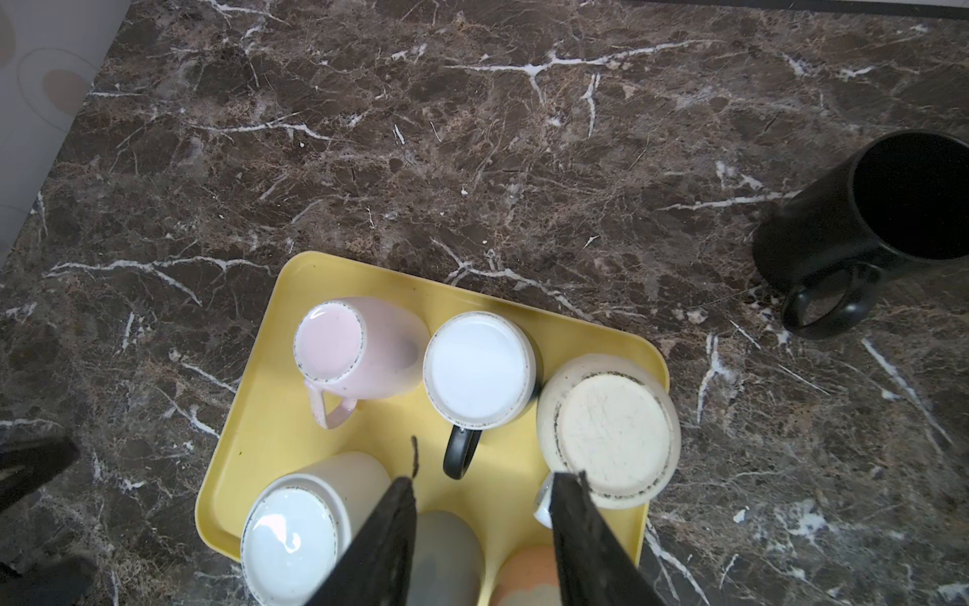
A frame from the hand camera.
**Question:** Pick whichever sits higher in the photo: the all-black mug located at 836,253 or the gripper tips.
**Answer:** In the photo, the all-black mug located at 836,253 appears higher than the gripper tips.

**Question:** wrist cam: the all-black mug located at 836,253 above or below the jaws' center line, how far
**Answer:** That's 12 millimeters up, gripper frame.

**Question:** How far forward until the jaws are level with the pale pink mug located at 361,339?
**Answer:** 128 millimeters along the approach axis.

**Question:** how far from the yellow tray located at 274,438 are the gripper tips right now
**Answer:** I'd put it at 317 millimeters.

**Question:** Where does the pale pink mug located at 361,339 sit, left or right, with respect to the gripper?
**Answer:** Left.

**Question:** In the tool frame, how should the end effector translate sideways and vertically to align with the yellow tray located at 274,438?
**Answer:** The in-plane displacement from the gripper axis to the yellow tray located at 274,438 amounts to 200 millimeters left and 172 millimeters down.

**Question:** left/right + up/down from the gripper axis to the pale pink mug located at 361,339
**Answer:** In gripper coordinates, pointing the fingers straight at the pale pink mug located at 361,339 calls for a shift of 79 millimeters left and 35 millimeters down.

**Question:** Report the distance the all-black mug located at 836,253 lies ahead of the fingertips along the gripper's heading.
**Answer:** That'd be 151 millimeters.

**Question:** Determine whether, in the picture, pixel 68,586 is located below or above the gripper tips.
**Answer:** In the picture, pixel 68,586 is below the gripper tips.

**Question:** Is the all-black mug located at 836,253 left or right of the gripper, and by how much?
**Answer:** For the all-black mug located at 836,253: 238 millimeters right.

